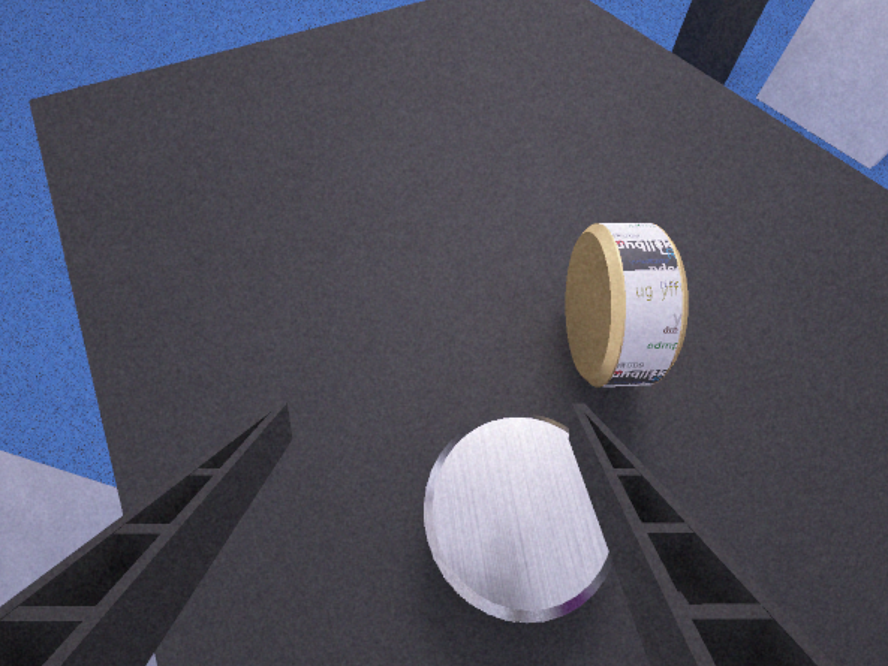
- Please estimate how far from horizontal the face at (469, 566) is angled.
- 0°
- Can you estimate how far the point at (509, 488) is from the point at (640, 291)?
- 103 millimeters
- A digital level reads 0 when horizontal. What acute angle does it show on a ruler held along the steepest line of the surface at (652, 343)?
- 58°
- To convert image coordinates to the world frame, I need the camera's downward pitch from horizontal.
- 59°
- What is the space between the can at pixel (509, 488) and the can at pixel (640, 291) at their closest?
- 29 millimeters
